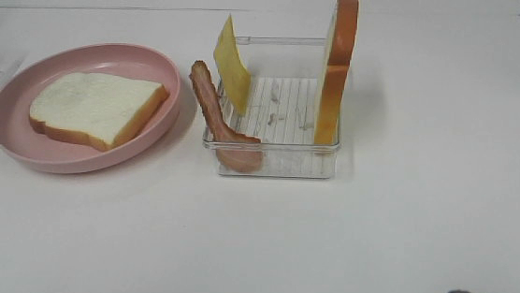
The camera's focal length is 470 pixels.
Prompt: Is the slice narrow enough to grasp if the fingers open to 7.4 cm? Write 1 for yes and 0 for no.
Response: 0

Prompt: Someone wants to drag the bacon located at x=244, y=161 to the plate located at x=42, y=153. Do they drag it right or left in the picture?
Response: left

Prompt: For the bacon to end up at the slice, does it shift right or left?
Response: left

Prompt: To drag the plate located at x=42, y=153 across to the slice, does it go up or down in the image?
Response: up

Prompt: Tell me if the bacon is up or down from the slice in this photo.
Response: down

